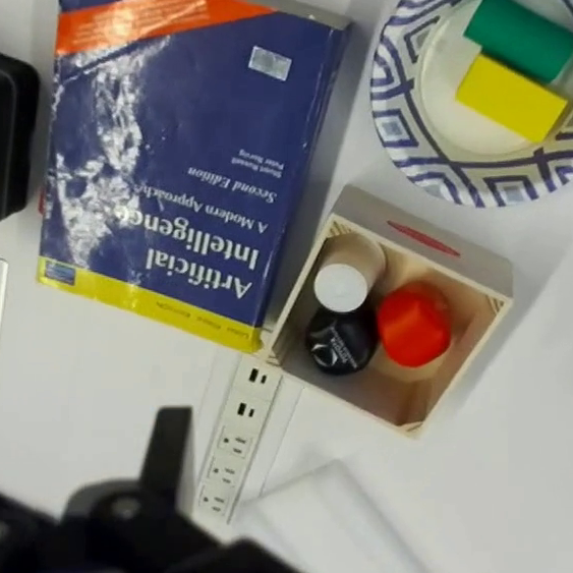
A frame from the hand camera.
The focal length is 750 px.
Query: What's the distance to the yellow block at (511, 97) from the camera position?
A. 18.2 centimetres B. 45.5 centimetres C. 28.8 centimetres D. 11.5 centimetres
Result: B
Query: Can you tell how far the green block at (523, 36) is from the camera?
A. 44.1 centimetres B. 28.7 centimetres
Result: A
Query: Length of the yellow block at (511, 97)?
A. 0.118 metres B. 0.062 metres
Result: B
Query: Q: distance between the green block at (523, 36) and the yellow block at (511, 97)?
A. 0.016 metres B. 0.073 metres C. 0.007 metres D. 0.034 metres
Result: D
